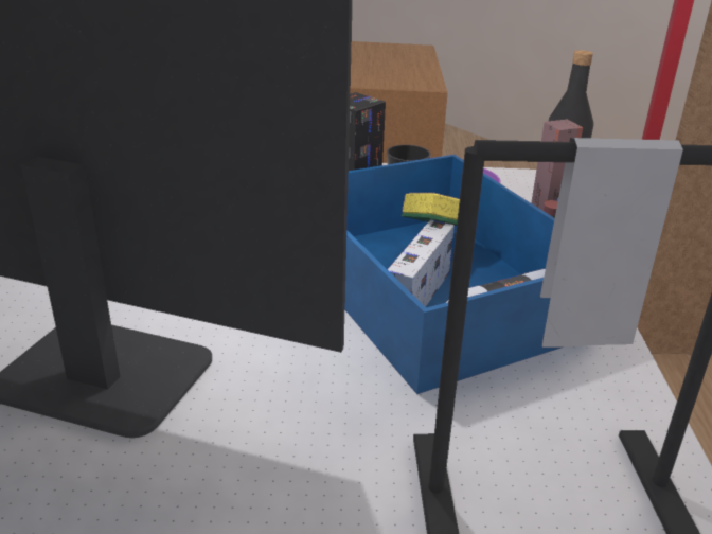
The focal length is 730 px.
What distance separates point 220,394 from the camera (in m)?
0.882

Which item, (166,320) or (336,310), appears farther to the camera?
(166,320)

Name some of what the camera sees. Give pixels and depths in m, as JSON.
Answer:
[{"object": "box", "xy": [425, 261], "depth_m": 0.995}, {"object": "sponge", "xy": [431, 208], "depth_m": 1.074}, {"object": "monitor", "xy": [140, 181], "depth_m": 0.745}]

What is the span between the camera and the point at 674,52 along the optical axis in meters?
2.342

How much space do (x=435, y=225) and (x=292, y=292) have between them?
0.397 metres

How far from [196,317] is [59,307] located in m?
0.156

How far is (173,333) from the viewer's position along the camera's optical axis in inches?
38.86

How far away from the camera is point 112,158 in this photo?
742mm

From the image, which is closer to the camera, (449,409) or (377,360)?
(449,409)

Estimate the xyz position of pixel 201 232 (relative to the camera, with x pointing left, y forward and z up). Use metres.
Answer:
(0.155, 0.750, 0.035)

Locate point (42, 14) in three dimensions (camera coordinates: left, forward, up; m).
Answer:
(0.286, 0.690, 0.231)

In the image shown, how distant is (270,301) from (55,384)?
30.3 centimetres

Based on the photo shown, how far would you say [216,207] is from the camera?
72.9cm

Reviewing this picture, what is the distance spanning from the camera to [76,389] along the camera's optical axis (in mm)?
870

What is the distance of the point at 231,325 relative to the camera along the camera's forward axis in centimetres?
79.7

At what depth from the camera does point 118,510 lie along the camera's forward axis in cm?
73.1

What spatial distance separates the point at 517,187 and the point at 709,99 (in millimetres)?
885
